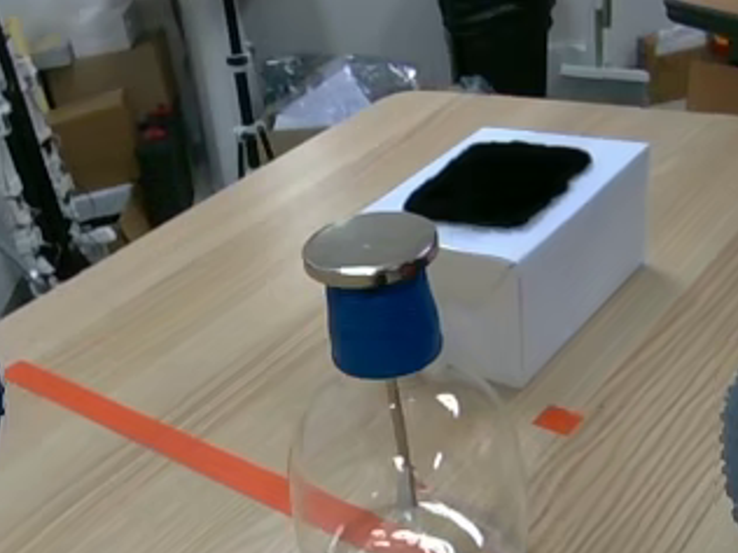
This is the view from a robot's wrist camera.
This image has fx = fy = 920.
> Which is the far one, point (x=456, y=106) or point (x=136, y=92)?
Point (x=136, y=92).
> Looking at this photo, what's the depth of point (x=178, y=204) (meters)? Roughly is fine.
Approx. 2.6m.
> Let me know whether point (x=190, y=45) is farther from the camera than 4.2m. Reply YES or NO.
NO.
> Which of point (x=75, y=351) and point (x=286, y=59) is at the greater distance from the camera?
Point (x=286, y=59).
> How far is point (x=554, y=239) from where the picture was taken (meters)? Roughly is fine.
Approx. 0.5m.
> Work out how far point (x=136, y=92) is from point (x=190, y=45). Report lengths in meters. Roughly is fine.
Approx. 0.3m.
